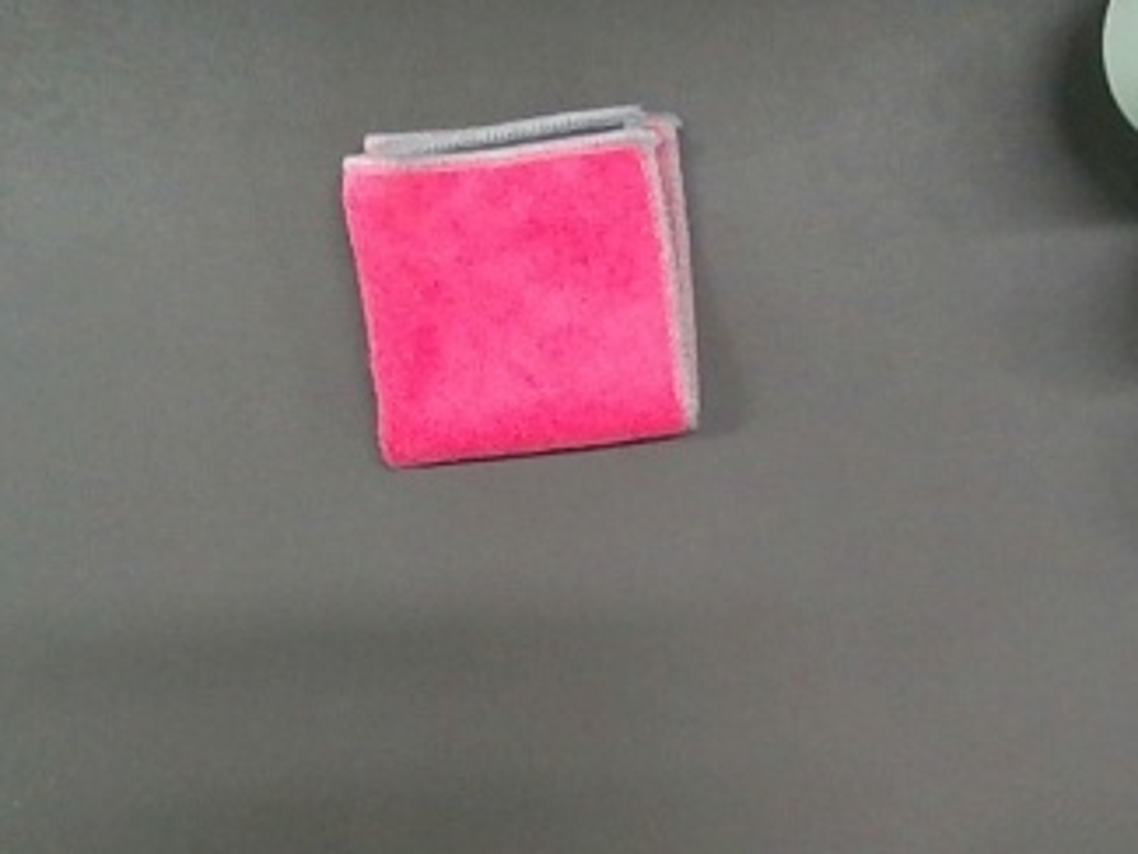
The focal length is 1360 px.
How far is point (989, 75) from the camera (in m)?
0.50
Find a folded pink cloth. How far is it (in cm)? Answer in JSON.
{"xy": [526, 288], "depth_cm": 50.4}
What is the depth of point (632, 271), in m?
0.50
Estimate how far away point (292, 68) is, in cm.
50.4
